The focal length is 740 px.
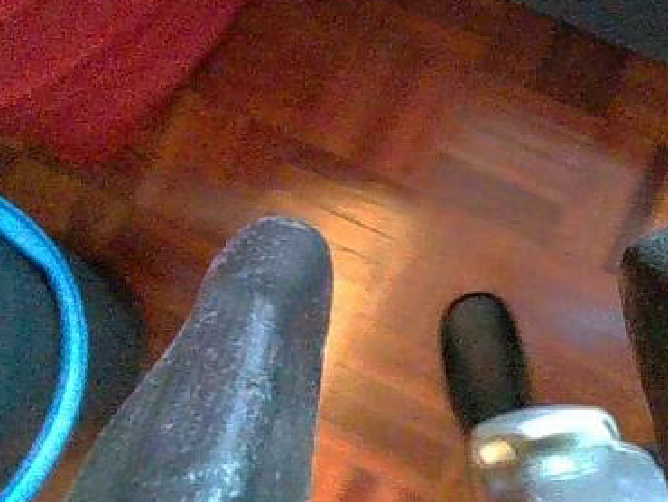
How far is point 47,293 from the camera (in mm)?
564

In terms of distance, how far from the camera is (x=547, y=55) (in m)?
0.664

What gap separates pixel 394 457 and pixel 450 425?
0.199ft

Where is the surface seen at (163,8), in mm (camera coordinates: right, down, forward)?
(-139, -200, 610)

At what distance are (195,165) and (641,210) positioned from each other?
433mm

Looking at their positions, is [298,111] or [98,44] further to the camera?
[298,111]

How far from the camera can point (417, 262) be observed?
68.8cm

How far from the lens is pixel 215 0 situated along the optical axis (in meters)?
0.660

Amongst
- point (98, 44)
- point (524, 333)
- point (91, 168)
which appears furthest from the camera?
point (91, 168)

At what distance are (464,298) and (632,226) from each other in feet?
0.553

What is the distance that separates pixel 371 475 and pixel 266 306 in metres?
0.652

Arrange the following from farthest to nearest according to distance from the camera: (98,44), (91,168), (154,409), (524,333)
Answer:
(91,168)
(524,333)
(98,44)
(154,409)

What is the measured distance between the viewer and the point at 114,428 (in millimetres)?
64

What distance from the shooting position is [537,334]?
658 mm

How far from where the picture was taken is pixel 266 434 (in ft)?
0.207

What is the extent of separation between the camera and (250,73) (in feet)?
2.402

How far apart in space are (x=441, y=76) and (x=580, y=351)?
28.9cm

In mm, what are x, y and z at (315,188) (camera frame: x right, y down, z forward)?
(-17, -61, 714)

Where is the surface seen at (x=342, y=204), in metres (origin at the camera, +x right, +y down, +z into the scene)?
(0.009, -0.045, 0.707)

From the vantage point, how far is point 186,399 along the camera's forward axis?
0.064 m

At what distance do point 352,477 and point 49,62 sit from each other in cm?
44.0

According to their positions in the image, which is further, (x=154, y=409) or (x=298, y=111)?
(x=298, y=111)
